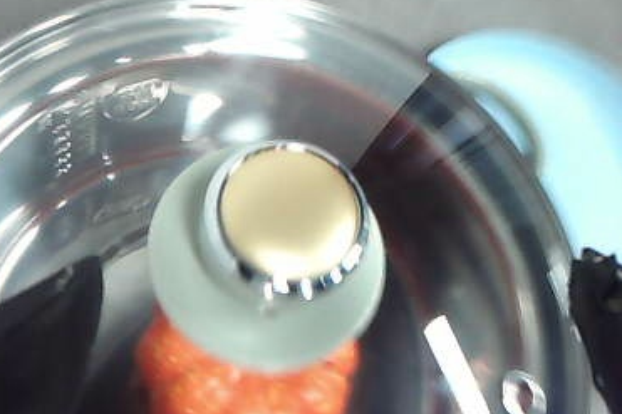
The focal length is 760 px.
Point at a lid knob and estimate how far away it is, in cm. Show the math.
Pixel: (279, 240)
Edge pixels: (158, 299), (371, 214)
Span in the image = √((371 − 158)² + (299 − 214)²) = 229 px
Actual span ≈ 6.5 cm
Depth = focal length × actual span / span in the image = 760 × 6.5 / 229 = 21.6 cm
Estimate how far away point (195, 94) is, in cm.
31.0
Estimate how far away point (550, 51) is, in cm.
51.3
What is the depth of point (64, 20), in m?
0.27
